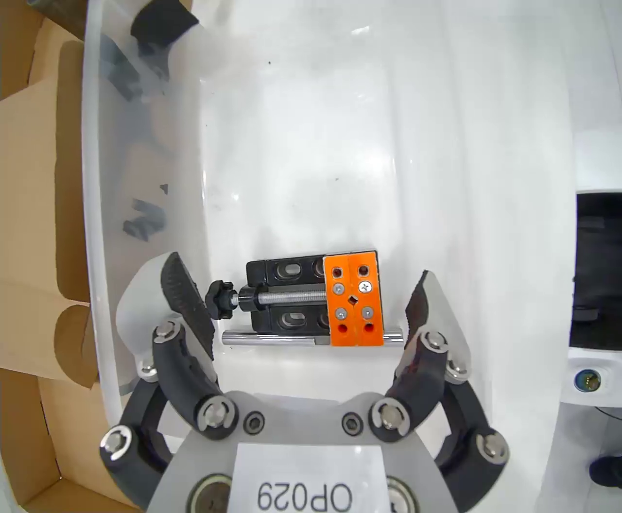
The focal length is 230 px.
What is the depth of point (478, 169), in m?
0.161
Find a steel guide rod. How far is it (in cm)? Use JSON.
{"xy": [272, 337], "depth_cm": 19.3}
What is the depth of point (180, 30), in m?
0.167
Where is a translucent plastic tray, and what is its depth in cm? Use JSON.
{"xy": [93, 194], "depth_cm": 13.6}
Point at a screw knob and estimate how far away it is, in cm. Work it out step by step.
Position in the image: (218, 299)
Opposite edges: (220, 280), (222, 319)
Apparent size = sqrt((222 - 220)^2 + (319 - 280)^2) = 39 px
Real size ≈ 3.2 cm
Distance from the camera = focal length * real size / apparent size = 230 * 3.2 / 39 = 18.9 cm
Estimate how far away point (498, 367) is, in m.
0.161
